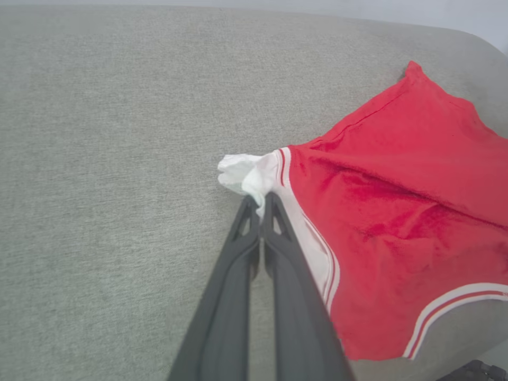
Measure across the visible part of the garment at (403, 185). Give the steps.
Actual span ~ 22.3 cm
Opposite edges: (352, 113), (484, 299)
Span in pixels = sqrt((484 - 352)**2 + (299 - 113)**2) = 228 px
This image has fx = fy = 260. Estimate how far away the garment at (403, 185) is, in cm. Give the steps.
Distance = focal length * actual span / span in pixels = 260 * 22.3 / 228 = 25.4 cm
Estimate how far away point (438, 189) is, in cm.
25.7
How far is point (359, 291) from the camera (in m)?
0.202
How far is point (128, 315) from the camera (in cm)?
17.1
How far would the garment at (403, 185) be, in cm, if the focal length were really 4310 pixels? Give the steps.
Distance = focal length * actual span / span in pixels = 4310 * 22.3 / 228 = 421.5 cm
